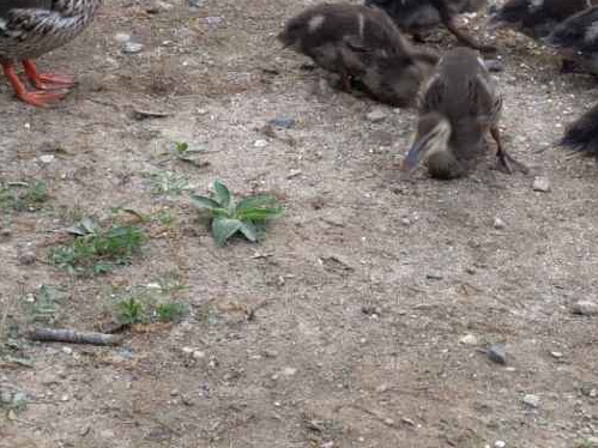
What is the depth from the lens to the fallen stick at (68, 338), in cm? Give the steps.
Edge pixels: (27, 333), (121, 340)
True size across the line of sight ≈ 33.5 cm
Size in the image = √((121 − 27)² + (340 − 333)²) = 94 px
Focal length ≈ 1500 px
Distance = focal length × true size / size in the image = 1500 × 33.5 / 94 = 534.6 cm
